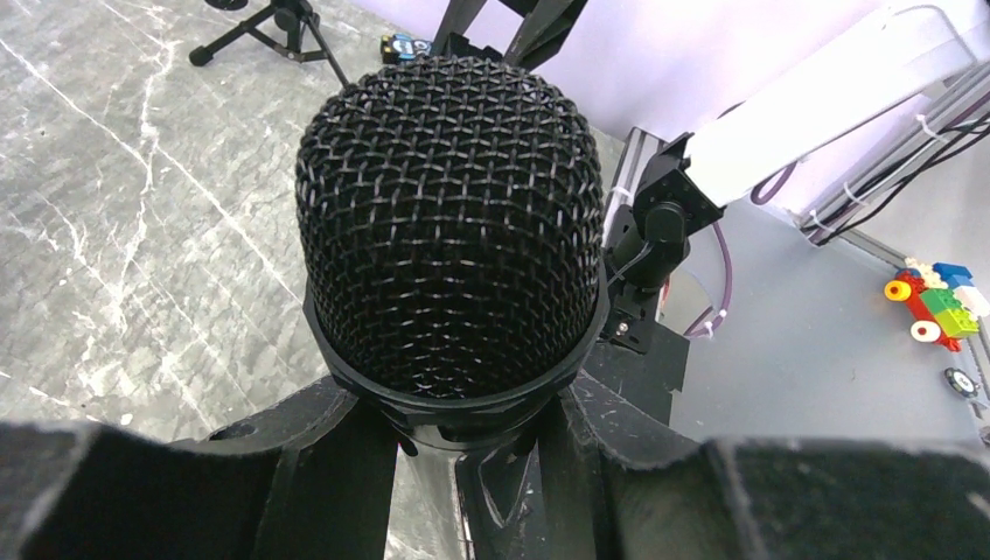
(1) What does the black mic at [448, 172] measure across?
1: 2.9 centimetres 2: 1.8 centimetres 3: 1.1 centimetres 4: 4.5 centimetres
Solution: 4
